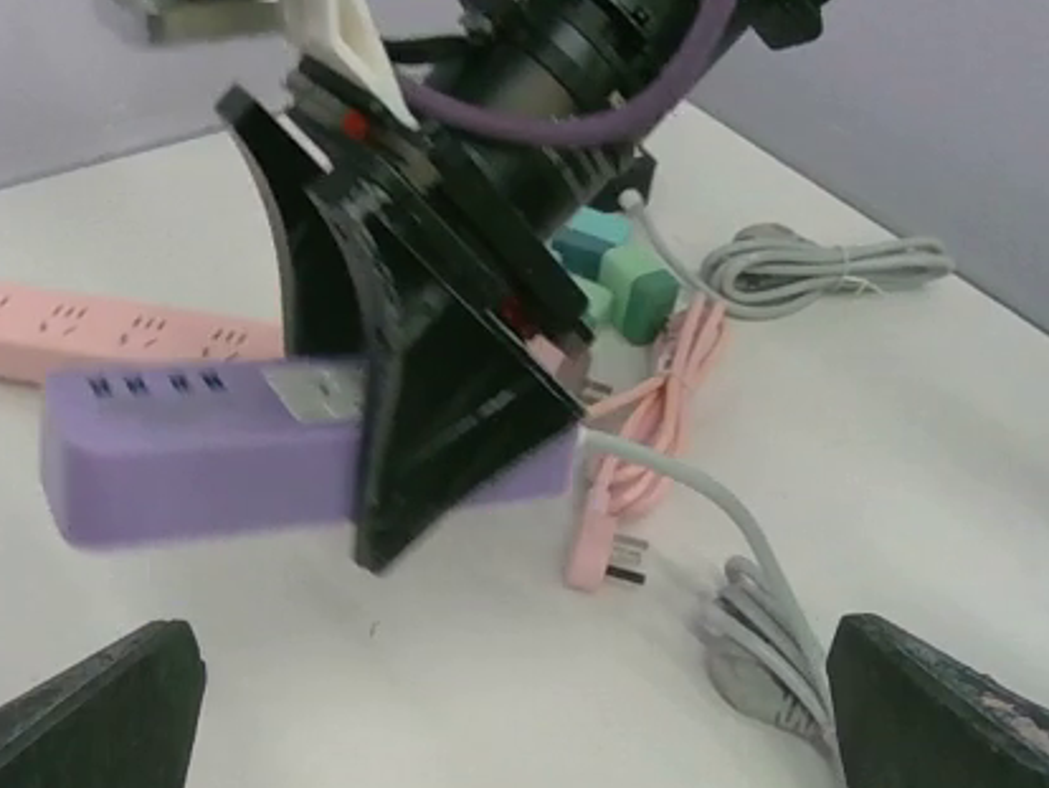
In the frame, the purple power strip @ 186,449 relative to the pink power strip @ 8,333 is on the right.
the pink power strip @ 8,333 is the destination; in depth from the camera, the purple power strip @ 186,449 goes farther
